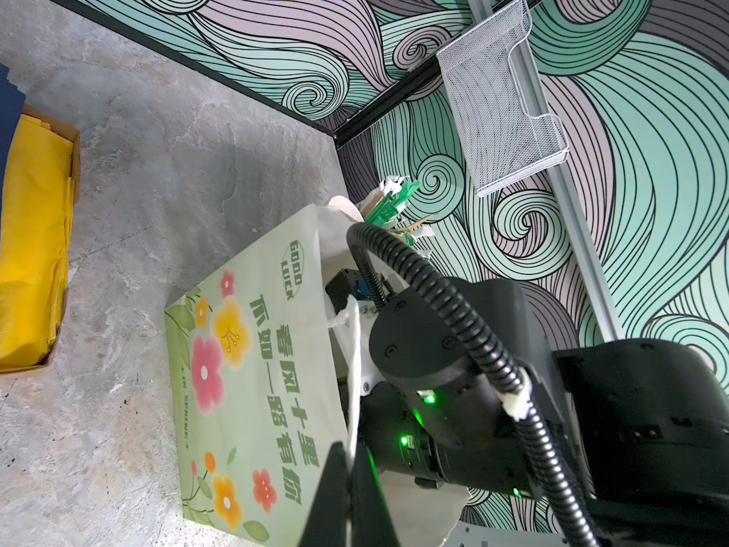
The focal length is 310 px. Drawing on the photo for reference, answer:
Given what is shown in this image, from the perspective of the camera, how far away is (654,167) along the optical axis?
54.8 cm

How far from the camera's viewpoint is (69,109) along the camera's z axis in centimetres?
32.1

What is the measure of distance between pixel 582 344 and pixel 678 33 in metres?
0.49

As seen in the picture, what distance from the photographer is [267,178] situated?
1.801 feet

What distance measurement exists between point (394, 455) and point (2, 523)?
0.30 m

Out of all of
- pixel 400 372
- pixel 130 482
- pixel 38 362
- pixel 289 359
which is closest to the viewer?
pixel 400 372

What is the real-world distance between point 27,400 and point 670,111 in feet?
2.95

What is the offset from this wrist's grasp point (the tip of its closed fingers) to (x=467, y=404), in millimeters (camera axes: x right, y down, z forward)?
(48, -5, 31)

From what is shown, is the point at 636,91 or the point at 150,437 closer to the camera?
the point at 150,437

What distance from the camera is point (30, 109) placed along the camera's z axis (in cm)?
25.0

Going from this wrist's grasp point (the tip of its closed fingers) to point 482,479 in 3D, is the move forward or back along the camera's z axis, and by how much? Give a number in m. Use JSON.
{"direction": "forward", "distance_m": 0.064}

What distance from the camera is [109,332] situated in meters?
0.29

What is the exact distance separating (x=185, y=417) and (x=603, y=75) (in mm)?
807

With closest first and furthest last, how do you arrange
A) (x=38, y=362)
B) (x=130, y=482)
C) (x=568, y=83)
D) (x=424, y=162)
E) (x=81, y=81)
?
(x=38, y=362), (x=130, y=482), (x=81, y=81), (x=568, y=83), (x=424, y=162)

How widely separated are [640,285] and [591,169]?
207 mm

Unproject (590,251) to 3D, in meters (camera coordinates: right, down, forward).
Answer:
(0.395, -0.035, 0.569)

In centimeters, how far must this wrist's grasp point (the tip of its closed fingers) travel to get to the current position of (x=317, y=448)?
10.4

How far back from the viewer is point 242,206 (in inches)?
19.02

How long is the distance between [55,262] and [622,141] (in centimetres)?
80.9

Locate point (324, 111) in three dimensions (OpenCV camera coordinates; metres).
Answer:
(-0.101, -0.371, 0.756)

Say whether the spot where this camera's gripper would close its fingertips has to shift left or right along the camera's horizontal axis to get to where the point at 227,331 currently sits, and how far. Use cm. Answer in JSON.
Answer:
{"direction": "left", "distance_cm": 10.8}

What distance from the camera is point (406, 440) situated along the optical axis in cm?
18.3

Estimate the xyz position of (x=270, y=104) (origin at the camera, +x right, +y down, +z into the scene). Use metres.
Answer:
(-0.198, -0.329, 0.635)

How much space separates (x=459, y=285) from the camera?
136 millimetres

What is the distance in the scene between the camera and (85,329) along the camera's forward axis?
0.28 metres

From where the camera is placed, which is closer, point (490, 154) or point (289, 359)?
point (289, 359)

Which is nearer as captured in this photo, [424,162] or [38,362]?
[38,362]
